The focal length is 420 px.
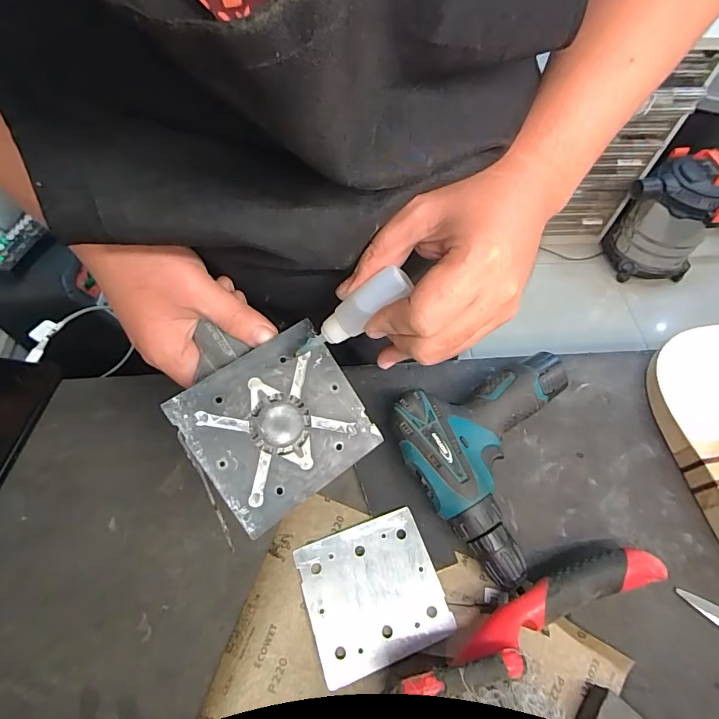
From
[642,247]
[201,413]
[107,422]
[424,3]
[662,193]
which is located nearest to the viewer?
[424,3]

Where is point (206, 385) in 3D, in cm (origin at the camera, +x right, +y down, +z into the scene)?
(-10.0, 1.7, 27.7)

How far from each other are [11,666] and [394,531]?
320 millimetres

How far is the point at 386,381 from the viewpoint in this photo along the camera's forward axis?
0.48 m

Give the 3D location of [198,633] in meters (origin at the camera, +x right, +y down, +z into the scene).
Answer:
(-0.133, 0.225, 0.349)

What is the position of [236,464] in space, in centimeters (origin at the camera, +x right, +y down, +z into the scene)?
(-8.1, 6.9, 27.9)

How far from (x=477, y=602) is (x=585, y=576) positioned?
9.1 centimetres

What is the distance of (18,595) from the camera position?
35.7cm

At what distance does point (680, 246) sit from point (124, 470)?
1782 millimetres

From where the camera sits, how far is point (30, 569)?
368 mm

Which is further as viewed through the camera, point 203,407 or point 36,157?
point 203,407

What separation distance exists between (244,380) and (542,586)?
280mm

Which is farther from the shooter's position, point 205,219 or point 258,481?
point 258,481

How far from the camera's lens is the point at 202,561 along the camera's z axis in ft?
1.23

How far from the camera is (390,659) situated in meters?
0.34

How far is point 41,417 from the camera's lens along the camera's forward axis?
43.5 cm

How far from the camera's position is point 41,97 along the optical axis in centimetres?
17.6

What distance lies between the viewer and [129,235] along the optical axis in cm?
21.9

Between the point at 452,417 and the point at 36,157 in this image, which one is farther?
the point at 452,417

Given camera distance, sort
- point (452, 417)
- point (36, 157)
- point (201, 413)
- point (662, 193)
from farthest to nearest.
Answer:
point (662, 193), point (452, 417), point (201, 413), point (36, 157)

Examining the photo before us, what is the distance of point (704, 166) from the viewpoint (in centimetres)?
130.3

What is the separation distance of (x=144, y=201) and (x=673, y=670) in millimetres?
510

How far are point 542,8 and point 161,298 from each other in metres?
0.25
